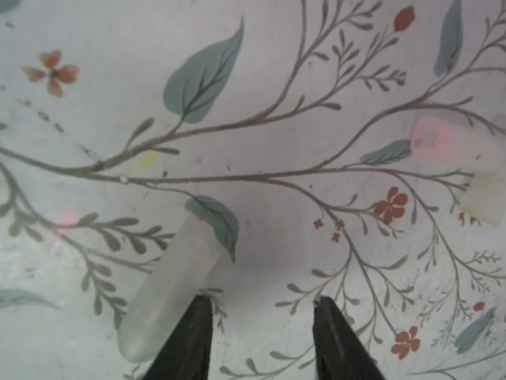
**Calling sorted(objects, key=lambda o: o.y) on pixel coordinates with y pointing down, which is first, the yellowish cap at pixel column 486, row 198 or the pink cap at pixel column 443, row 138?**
The pink cap

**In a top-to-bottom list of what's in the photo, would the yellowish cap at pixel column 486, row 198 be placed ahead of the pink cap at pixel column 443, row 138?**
No

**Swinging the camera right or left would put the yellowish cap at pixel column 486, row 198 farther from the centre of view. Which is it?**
Left

